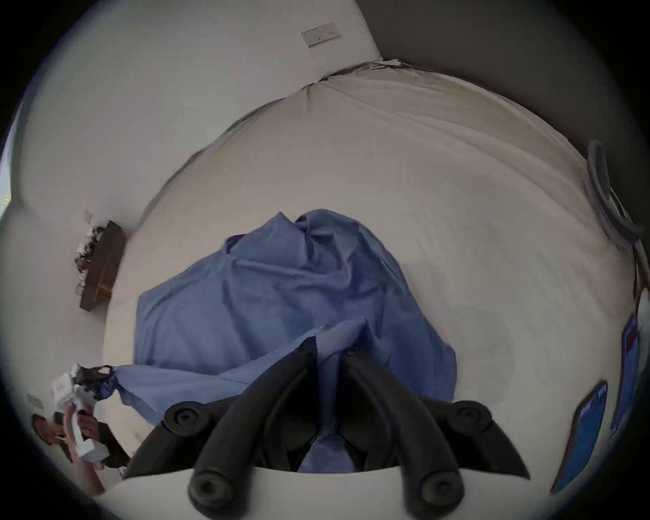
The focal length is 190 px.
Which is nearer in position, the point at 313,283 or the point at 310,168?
the point at 313,283

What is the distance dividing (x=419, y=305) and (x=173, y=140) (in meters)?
1.367

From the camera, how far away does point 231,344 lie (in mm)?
210

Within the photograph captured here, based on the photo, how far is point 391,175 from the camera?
0.241m

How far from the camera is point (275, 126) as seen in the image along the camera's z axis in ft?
1.684

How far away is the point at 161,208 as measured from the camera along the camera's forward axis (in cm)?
70.5

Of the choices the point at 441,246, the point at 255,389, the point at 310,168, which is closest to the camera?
the point at 255,389

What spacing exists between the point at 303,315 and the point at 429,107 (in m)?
0.466

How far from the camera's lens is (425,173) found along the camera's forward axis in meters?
0.220

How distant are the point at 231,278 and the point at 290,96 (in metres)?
0.933

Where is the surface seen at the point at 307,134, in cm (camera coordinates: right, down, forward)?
(-4.1, -29.6, 39.1)

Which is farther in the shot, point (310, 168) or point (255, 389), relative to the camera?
point (310, 168)

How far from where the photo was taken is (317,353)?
0.293ft

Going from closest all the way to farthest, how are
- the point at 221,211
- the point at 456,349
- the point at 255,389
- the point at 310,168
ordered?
1. the point at 255,389
2. the point at 456,349
3. the point at 310,168
4. the point at 221,211

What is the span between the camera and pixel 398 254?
191 millimetres

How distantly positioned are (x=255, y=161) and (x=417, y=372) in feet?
1.726

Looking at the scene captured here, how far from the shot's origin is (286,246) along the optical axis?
0.735ft

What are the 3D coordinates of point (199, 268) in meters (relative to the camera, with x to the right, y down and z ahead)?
(-0.226, 0.015, 0.301)

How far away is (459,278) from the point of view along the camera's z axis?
0.155 meters

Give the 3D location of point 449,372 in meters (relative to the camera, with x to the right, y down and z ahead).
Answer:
(0.104, 0.093, 0.121)

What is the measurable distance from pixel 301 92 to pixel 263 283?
3.080ft

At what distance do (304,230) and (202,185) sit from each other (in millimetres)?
536

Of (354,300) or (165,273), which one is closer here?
(354,300)
